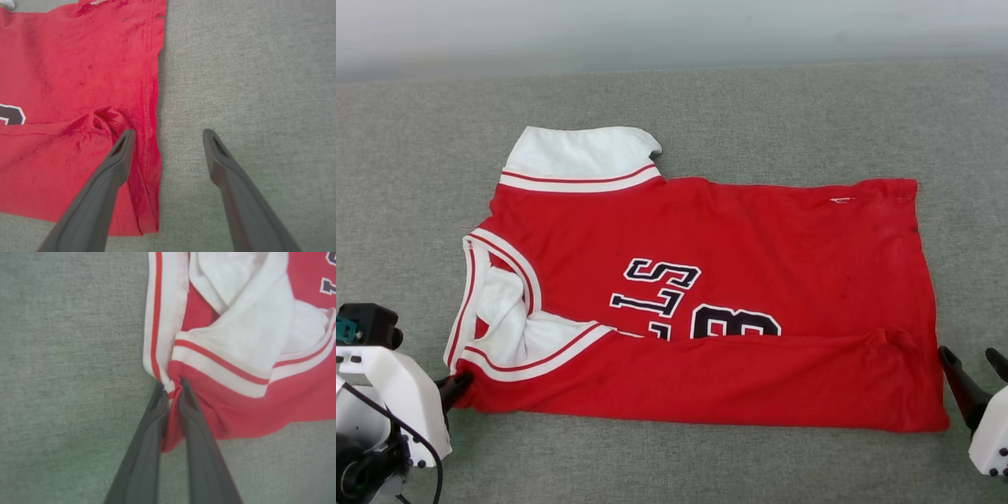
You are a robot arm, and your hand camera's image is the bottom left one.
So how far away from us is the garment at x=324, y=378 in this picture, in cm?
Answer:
About 12.2 centimeters from the camera.
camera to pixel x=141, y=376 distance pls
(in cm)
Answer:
10.1 centimeters from the camera.
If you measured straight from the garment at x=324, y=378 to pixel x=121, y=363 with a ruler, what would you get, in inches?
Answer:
Close to 5.9 inches.
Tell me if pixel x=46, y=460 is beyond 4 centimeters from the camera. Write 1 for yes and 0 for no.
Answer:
1
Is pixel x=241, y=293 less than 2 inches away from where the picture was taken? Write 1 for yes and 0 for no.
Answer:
0
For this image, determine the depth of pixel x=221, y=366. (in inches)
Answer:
About 3.5 inches from the camera.
